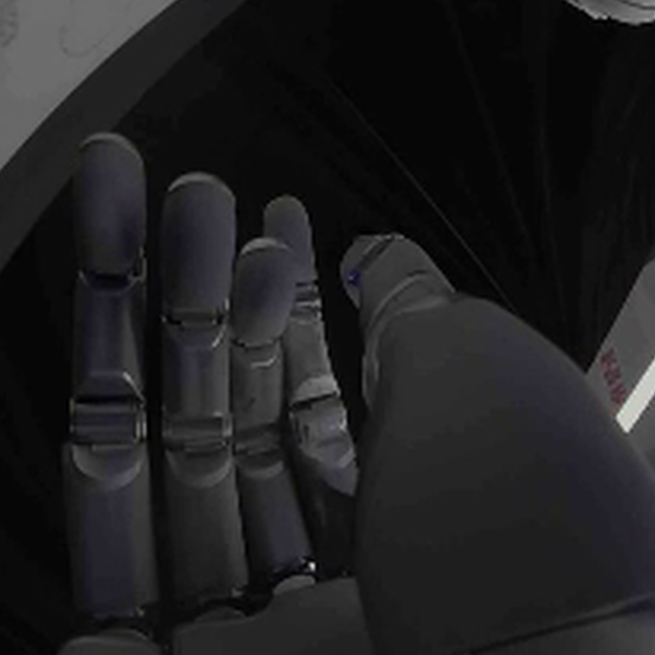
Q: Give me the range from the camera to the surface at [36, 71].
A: ~17.5 cm
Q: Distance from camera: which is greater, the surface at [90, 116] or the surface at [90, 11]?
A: the surface at [90, 116]
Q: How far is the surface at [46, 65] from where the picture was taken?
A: ~17.9 cm
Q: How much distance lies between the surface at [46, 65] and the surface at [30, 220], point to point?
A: ~14.4 cm
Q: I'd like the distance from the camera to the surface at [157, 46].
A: ~31.6 cm
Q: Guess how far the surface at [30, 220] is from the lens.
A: ~28.7 cm
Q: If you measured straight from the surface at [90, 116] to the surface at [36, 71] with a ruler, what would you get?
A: ~12.1 cm
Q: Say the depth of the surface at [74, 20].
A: ~17.7 cm
